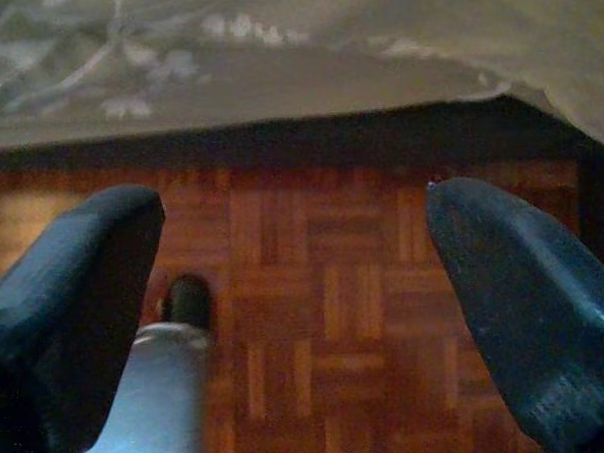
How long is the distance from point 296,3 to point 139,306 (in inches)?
8.37

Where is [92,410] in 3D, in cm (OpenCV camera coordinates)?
(-3.5, 3.1, 6.8)

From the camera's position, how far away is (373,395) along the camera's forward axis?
0.67m

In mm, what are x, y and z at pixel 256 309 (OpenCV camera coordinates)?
(-74, 133, 654)

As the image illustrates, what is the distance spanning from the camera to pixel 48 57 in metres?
0.29

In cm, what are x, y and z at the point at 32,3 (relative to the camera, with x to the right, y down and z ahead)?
(-17.2, -14.2, 26.0)

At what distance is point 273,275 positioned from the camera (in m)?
0.66

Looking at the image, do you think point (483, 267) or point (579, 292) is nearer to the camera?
point (579, 292)

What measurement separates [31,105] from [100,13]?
0.436 feet

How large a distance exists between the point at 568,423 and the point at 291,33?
0.862 feet

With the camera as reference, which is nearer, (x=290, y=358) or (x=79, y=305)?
(x=79, y=305)

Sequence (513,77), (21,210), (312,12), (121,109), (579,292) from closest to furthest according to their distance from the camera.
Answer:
(579,292) → (312,12) → (513,77) → (121,109) → (21,210)

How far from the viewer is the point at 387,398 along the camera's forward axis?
673 millimetres

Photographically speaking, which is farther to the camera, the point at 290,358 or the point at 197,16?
the point at 290,358

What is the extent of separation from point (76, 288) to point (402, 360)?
2.241 feet

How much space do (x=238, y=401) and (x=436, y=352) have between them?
33.2 centimetres

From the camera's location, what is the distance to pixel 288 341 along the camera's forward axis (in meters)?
0.66

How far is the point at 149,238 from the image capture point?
0.303 ft

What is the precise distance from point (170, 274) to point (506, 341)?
0.62m

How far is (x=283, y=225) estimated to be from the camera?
0.67 meters

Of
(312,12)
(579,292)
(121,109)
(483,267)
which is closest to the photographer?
(579,292)

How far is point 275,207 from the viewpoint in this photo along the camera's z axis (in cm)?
66.4

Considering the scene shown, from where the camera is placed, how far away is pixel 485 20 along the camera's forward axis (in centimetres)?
25.3
